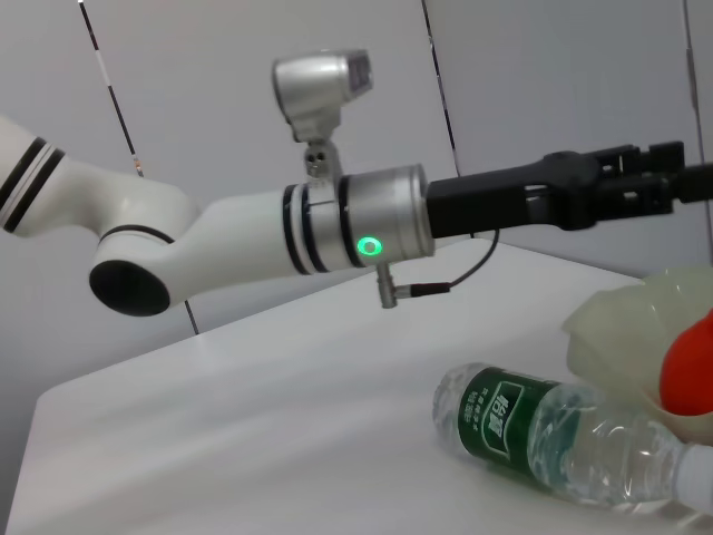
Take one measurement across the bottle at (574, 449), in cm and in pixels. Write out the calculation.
True size ≈ 6.3 cm
Opposite edges: (556, 494), (599, 391)
Size in pixels = √((599 − 556)² + (494 − 391)²) = 112 px
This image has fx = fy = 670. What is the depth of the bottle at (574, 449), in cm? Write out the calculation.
Depth = focal length × true size / size in pixels = 670 × 6.3 / 112 = 37.7 cm
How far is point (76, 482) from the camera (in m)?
0.567
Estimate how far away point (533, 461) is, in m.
0.384
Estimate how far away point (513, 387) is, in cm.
40.7
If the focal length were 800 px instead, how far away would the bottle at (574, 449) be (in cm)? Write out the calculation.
Depth = focal length × true size / size in pixels = 800 × 6.3 / 112 = 45.0 cm
